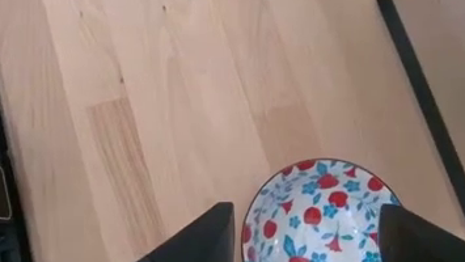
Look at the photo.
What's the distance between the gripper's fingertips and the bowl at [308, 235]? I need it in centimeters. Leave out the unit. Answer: 22.9
